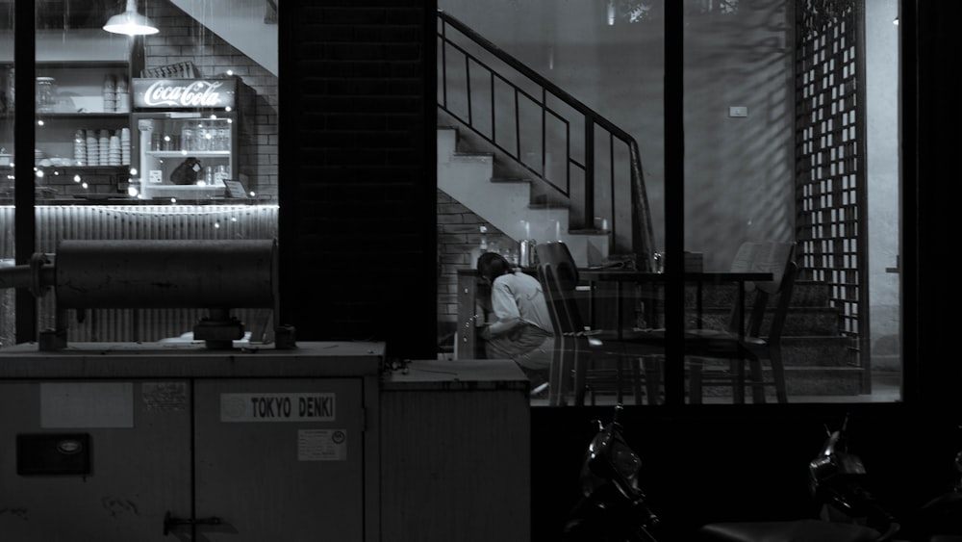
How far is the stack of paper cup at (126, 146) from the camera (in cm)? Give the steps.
Edges: (125, 127), (126, 165)
Physical size ≈ 22.3 cm
Size in pixels = √((126 − 125)² + (165 − 127)²) = 38 px
Focal length ≈ 1010 px
Depth = focal length × physical size / size in pixels = 1010 × 22.3 / 38 = 592.7 cm
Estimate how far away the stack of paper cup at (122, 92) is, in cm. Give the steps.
Edges: (121, 77), (121, 113)
Physical size ≈ 22.6 cm
Size in pixels = 113 − 77 = 36 px
Depth = focal length × physical size / size in pixels = 1010 × 22.6 / 36 = 634.1 cm
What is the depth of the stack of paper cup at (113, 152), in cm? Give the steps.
Edges: (114, 135), (114, 165)
Physical size ≈ 18.5 cm
Size in pixels = 165 − 135 = 30 px
Depth = focal length × physical size / size in pixels = 1010 × 18.5 / 30 = 622.8 cm
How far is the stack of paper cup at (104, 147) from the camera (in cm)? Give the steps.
Edges: (104, 129), (103, 165)
Physical size ≈ 21.3 cm
Size in pixels = √((104 − 103)² + (165 − 129)²) = 36 px
Depth = focal length × physical size / size in pixels = 1010 × 21.3 / 36 = 597.6 cm
